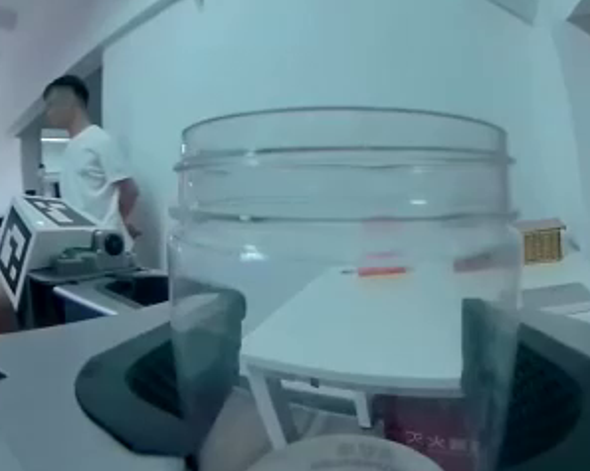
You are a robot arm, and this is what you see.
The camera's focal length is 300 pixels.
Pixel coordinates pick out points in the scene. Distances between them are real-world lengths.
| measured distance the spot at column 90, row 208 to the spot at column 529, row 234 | 1861 millimeters |
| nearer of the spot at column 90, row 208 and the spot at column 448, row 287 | the spot at column 448, row 287 |
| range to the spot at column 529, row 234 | 660 millimeters |
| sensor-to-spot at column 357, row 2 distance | 841 millimeters |
